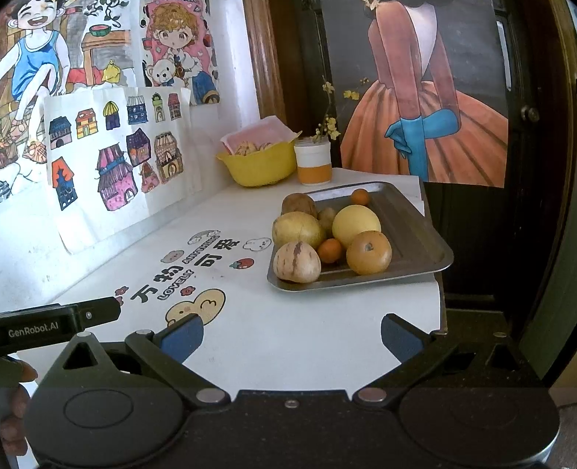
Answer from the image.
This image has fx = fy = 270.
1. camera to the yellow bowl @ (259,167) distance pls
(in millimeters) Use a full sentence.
The range from the camera to the yellow bowl @ (259,167) is 607 millimeters.
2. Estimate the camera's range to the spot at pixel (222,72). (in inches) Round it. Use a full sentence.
The camera is separated from the spot at pixel (222,72) by 26 inches.
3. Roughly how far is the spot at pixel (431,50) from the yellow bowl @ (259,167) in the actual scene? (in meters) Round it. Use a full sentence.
distance from the spot at pixel (431,50) to the yellow bowl @ (259,167) is roughly 0.67 meters
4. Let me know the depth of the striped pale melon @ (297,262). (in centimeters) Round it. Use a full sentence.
The striped pale melon @ (297,262) sits 26 centimeters from the camera.
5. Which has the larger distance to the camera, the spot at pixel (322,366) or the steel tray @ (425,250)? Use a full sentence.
Of the spot at pixel (322,366) and the steel tray @ (425,250), the one sitting further away is the steel tray @ (425,250).
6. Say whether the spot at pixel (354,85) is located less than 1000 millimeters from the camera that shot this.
Yes.
